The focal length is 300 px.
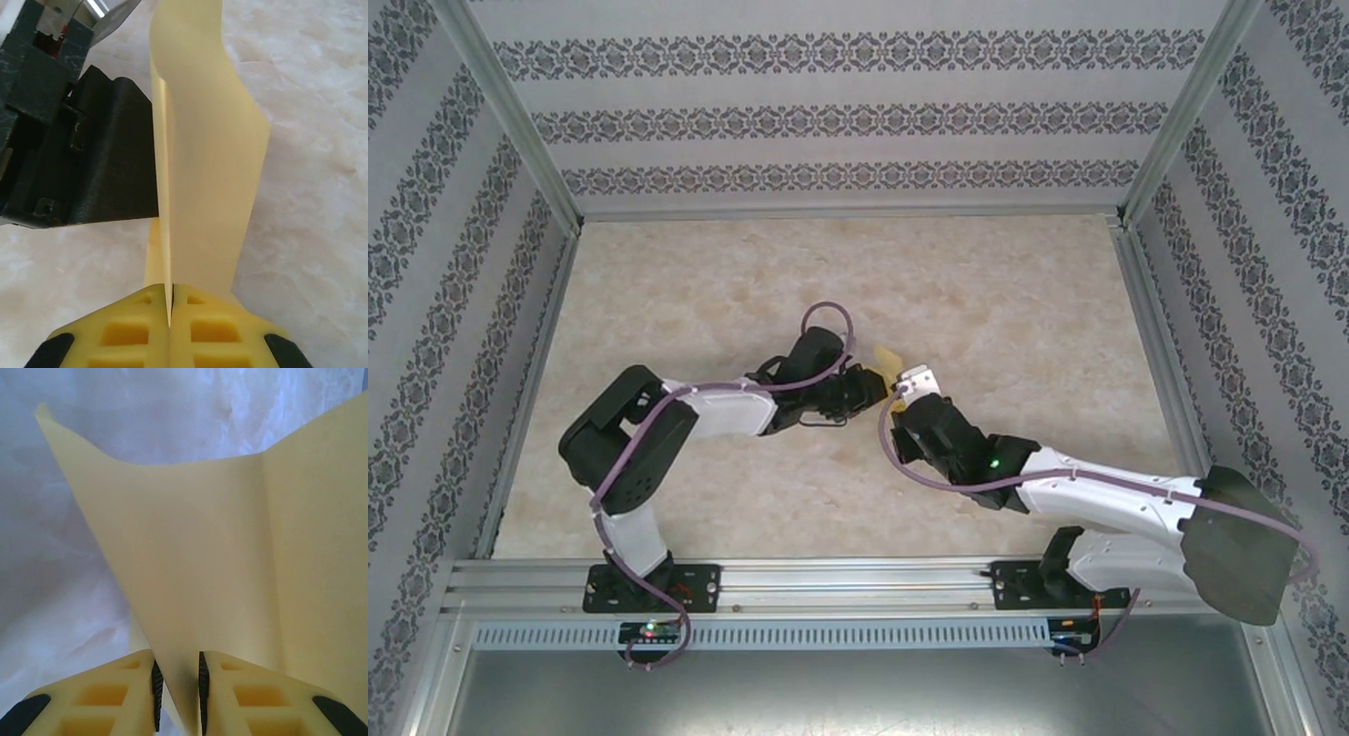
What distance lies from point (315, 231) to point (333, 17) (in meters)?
0.256

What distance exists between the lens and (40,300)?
186 mm

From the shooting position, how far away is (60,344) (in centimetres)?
5.8

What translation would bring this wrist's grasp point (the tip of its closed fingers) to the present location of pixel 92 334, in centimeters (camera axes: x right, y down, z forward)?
(-1.5, -0.4, -3.1)

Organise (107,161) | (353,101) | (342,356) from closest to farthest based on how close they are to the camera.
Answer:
(107,161) < (342,356) < (353,101)

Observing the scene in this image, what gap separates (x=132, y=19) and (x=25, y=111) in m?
0.289

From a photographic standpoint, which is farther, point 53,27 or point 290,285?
point 290,285

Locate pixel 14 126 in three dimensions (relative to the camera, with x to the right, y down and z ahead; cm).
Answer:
(-4.6, -1.6, 7.9)

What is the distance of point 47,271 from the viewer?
7.67 inches

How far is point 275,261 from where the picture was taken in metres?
0.206

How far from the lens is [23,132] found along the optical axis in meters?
0.091

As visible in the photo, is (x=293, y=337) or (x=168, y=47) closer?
(x=168, y=47)

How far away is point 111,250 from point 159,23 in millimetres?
145

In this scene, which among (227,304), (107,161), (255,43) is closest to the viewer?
(227,304)

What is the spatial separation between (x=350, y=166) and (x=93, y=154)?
0.214 meters

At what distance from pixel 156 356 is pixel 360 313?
0.186 m

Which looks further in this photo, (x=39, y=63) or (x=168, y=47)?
(x=168, y=47)

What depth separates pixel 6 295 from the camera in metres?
0.186

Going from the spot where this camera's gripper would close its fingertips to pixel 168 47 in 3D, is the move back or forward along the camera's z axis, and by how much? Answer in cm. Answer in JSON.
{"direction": "forward", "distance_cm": 1.9}

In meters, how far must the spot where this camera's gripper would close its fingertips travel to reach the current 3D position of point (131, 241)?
0.119

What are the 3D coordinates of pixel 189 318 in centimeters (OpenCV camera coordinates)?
(0.1, 3.1, 7.0)

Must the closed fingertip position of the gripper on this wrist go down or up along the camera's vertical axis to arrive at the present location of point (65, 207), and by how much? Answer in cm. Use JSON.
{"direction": "up", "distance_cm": 2.8}

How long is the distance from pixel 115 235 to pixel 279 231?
116 millimetres

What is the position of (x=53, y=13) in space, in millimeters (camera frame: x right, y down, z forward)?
(-41, -54, 93)

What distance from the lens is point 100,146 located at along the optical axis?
10.7 centimetres

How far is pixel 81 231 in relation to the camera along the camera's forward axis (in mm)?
209

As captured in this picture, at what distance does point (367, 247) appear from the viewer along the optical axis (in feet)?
0.700
